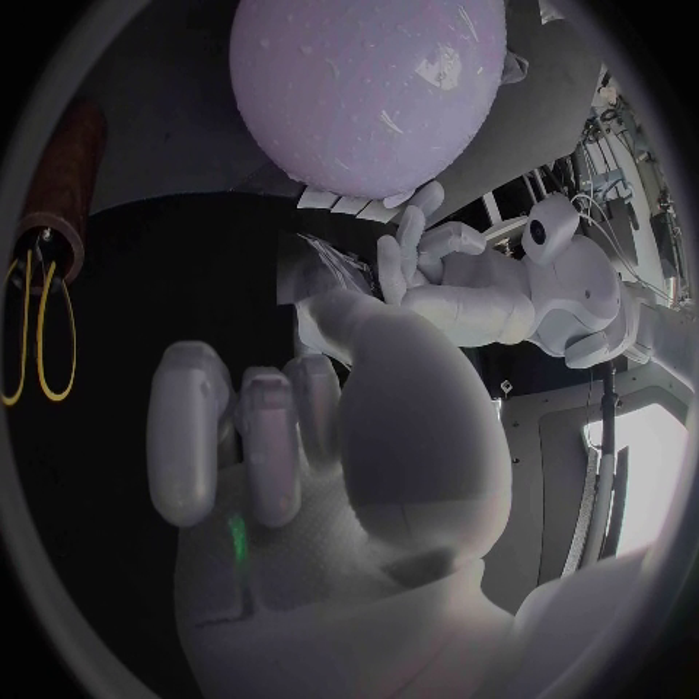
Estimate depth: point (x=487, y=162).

31.6 centimeters

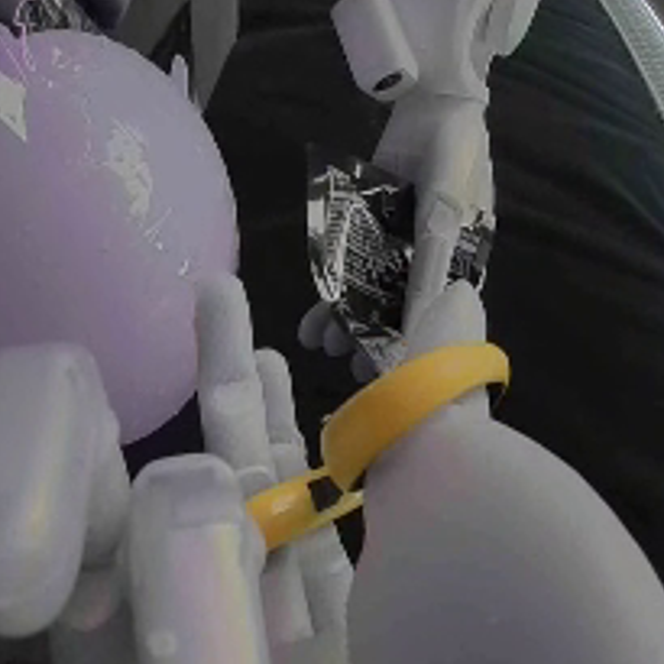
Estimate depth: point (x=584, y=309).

100.2 centimeters

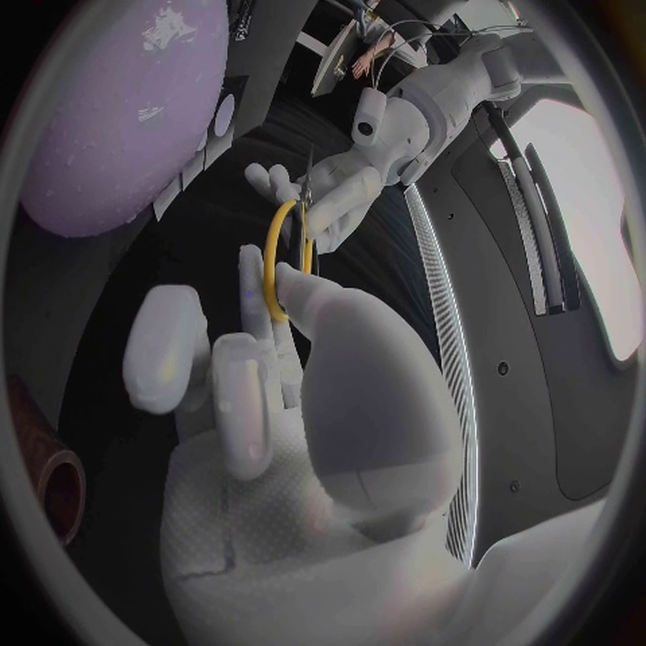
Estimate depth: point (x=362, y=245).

116.7 centimeters

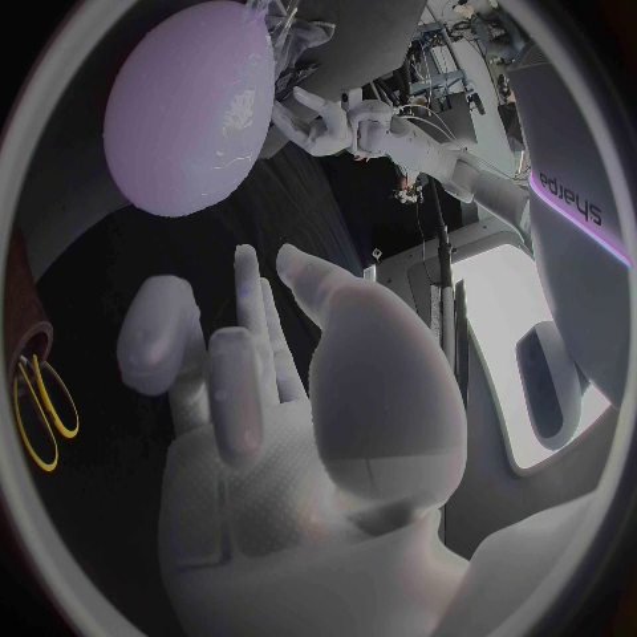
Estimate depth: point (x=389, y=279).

258.5 centimeters

